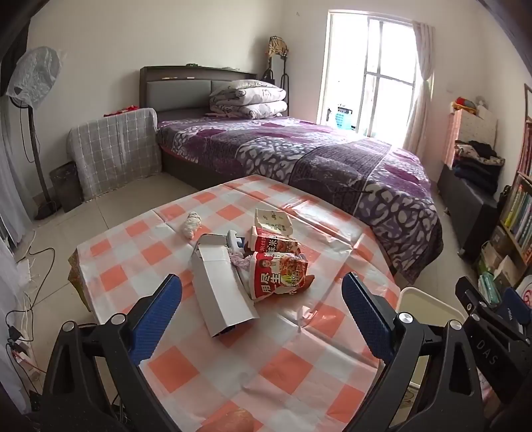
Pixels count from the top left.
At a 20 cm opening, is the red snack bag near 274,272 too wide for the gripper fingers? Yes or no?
no
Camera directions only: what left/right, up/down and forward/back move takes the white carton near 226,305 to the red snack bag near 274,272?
right 6.6 cm, then up 3.7 cm, then forward 3.9 cm
